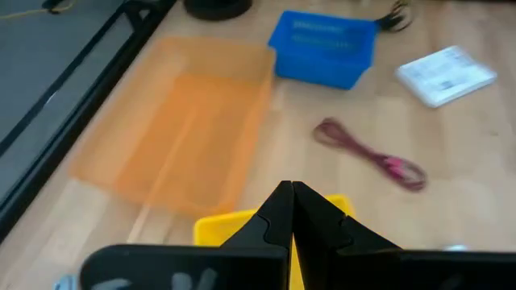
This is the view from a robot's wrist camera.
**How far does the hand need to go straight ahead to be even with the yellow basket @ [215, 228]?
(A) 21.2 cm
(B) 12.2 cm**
B

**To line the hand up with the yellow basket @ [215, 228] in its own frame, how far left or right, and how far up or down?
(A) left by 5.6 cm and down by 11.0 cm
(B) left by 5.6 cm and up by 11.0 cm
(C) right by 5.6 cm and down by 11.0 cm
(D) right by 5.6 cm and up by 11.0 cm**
A

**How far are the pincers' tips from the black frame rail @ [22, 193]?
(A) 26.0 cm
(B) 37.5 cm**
B

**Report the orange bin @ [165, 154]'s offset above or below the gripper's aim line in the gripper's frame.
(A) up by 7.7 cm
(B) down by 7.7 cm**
B

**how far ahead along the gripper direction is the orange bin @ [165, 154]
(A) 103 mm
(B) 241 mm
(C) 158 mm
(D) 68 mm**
B

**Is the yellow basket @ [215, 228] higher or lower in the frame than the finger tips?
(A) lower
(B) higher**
A

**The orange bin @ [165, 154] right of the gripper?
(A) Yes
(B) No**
B

